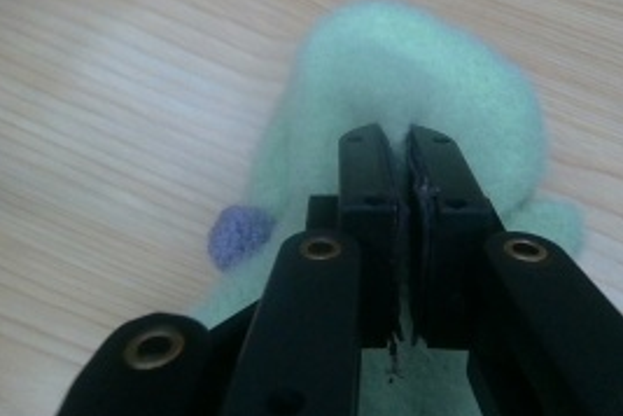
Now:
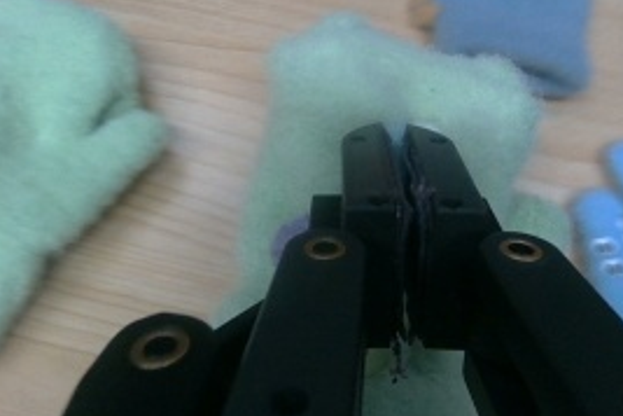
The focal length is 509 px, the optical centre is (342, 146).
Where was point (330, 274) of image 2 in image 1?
on the gripper
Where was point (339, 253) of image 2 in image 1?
on the gripper
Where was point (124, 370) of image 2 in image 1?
on the gripper
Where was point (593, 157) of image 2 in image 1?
out of view
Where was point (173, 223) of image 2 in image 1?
hidden
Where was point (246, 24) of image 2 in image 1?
[591, 136]
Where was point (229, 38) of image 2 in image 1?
[576, 153]
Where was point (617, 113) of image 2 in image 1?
out of view
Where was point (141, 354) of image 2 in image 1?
on the gripper
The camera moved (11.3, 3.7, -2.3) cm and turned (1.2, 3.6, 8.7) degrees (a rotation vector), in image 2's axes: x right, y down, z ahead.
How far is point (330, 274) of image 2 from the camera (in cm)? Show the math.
Same point in image 1: it moves with the camera, so can't triangulate
Depth: about 6.7 cm
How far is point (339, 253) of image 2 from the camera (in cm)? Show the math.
Same point in image 1: it moves with the camera, so can't triangulate
Depth: about 7.1 cm
